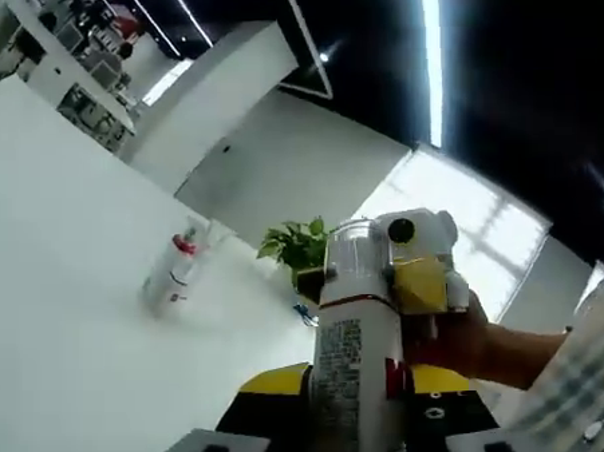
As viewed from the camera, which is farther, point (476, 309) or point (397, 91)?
point (397, 91)

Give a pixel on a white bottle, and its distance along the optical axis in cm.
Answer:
(351, 407), 7.8 cm

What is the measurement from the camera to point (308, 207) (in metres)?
3.014

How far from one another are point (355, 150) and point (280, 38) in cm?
159.2

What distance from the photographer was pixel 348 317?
9.6 centimetres

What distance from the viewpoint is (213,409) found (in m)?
0.304

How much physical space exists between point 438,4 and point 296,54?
220.2 cm

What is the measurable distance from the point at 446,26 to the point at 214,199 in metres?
3.123

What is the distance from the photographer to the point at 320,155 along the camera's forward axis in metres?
3.229

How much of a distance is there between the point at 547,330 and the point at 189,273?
2.861m

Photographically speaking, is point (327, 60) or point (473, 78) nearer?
point (473, 78)

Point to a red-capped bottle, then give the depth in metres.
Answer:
[173,273], 0.403 metres

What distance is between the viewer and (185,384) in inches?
12.36

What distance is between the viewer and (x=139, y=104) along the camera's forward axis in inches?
145.96

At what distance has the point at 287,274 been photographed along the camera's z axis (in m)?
1.267

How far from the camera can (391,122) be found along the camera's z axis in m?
3.126

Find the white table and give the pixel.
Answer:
[59, 353]

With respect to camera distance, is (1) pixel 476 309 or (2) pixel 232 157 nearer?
(1) pixel 476 309

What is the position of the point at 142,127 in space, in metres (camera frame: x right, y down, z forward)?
(-1.713, -1.018, 2.511)

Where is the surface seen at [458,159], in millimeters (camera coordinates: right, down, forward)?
(1694, -756, 2715)
